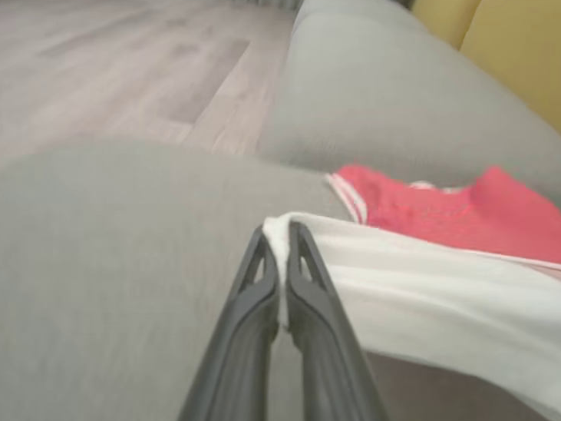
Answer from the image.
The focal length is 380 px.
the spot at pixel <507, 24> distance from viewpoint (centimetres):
108.6
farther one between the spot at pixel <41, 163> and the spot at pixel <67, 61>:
spot at pixel <67, 61>
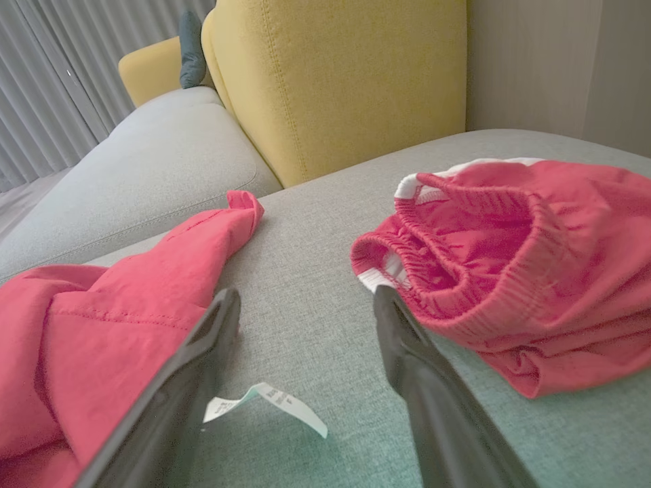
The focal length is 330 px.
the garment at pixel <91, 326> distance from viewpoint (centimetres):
17.1
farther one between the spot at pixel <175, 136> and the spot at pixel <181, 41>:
spot at pixel <181, 41>
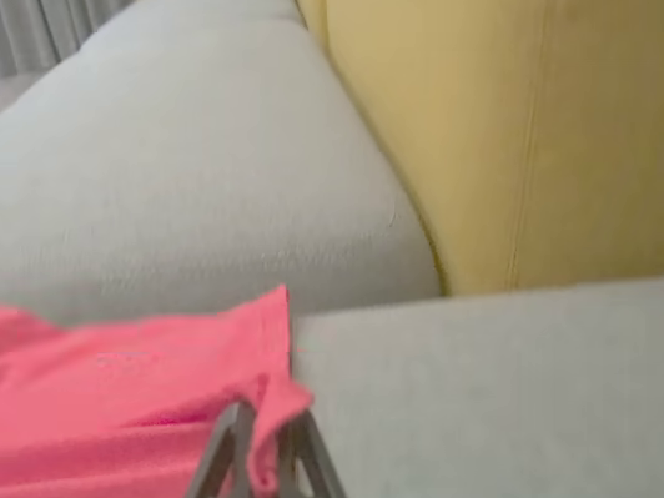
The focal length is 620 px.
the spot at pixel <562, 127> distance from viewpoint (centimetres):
41.2
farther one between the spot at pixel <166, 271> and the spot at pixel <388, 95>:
spot at pixel <388, 95>
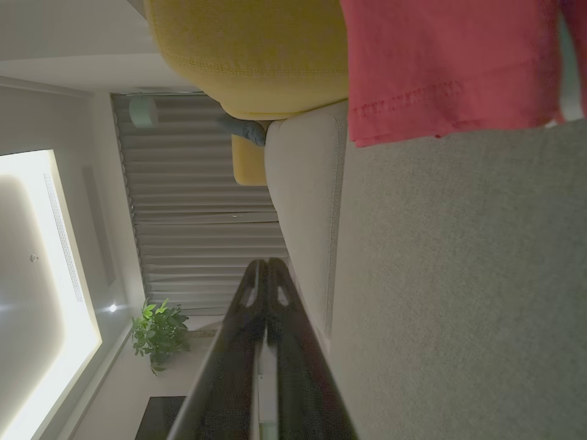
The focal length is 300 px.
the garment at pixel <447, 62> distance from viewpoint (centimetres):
13.8
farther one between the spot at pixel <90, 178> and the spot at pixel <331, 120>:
spot at pixel <90, 178>
